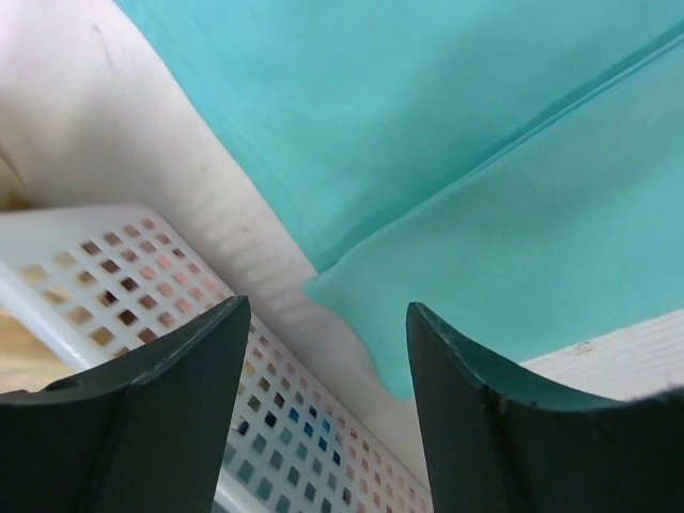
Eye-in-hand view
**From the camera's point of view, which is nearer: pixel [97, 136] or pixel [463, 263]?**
pixel [463, 263]

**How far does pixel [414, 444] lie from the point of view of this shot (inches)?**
about 9.8 inches

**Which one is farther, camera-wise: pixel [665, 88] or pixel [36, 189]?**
pixel [36, 189]

